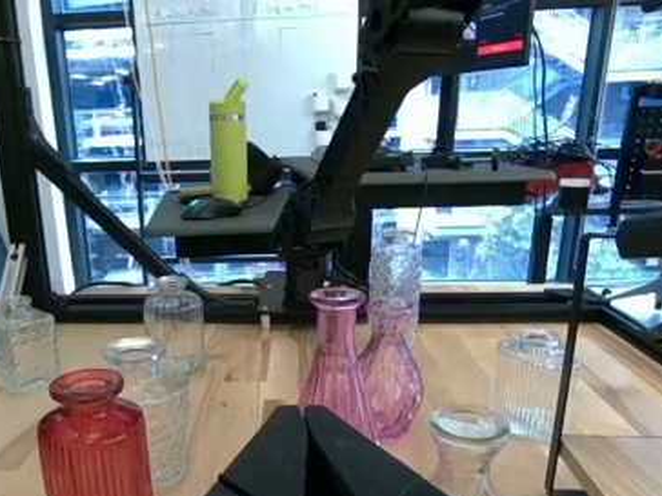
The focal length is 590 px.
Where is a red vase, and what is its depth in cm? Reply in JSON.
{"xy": [90, 433], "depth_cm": 27.4}
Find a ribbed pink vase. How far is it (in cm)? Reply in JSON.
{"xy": [333, 389], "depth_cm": 38.4}
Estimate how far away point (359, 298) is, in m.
0.370
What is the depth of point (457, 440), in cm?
34.6
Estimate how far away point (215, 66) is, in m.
3.058
